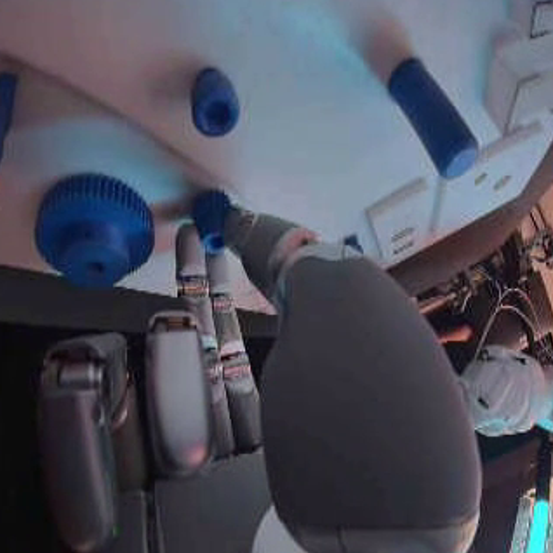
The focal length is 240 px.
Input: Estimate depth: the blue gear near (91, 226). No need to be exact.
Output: Roughly 3 inches from the viewpoint.
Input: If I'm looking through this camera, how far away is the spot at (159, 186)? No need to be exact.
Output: Estimated at 4 inches.
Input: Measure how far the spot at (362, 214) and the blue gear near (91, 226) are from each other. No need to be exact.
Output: About 7 inches, straight-line.
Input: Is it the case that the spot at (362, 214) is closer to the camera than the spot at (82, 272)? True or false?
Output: false
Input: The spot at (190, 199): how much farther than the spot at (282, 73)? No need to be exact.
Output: 2 inches behind.
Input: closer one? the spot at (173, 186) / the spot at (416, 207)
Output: Closer: the spot at (173, 186)
